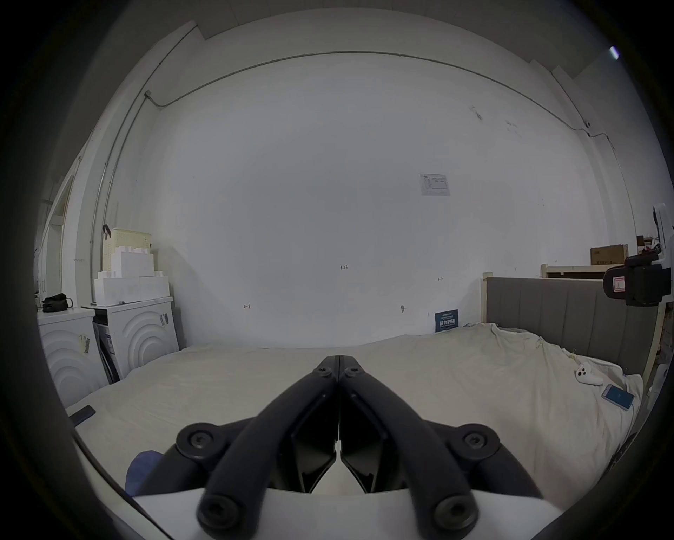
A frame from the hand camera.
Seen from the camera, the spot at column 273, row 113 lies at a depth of 120.7 cm.
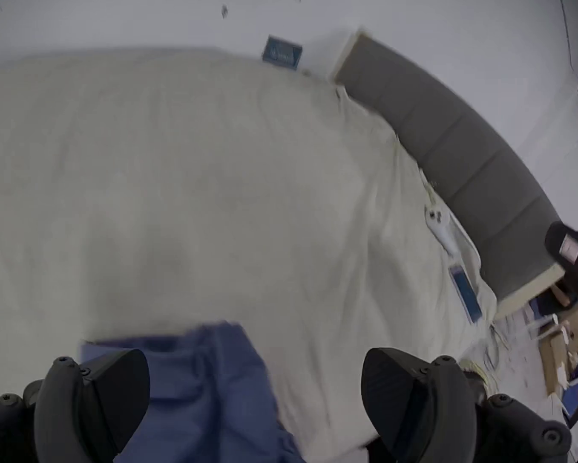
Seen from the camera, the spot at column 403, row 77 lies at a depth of 71.8 cm.
